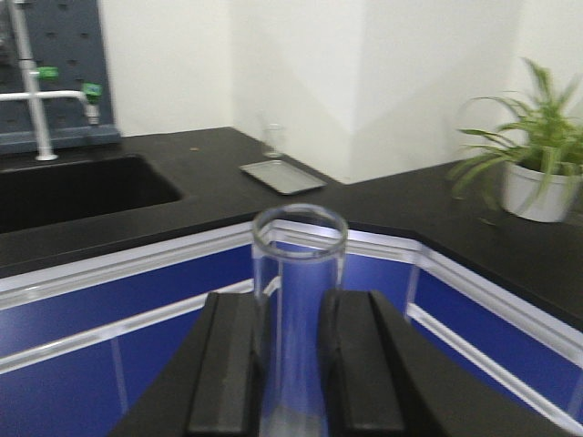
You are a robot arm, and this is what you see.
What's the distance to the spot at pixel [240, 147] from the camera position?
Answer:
Approximately 5.1 ft.
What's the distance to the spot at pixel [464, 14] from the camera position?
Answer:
Approximately 4.4 ft.
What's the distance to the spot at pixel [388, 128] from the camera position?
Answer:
Approximately 4.3 ft.
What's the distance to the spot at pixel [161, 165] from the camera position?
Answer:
Approximately 4.5 ft.
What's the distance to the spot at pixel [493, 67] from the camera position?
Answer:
Approximately 4.9 ft.
